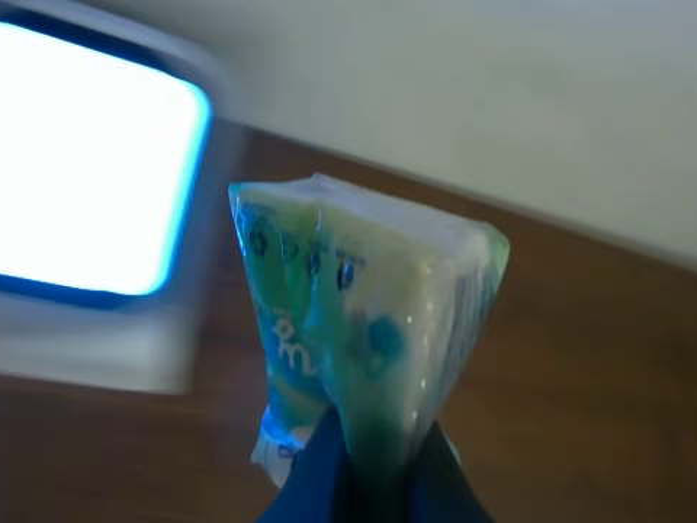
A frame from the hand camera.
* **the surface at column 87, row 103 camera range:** 0.155 m
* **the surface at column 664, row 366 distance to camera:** 0.289 m
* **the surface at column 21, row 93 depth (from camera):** 0.150 m
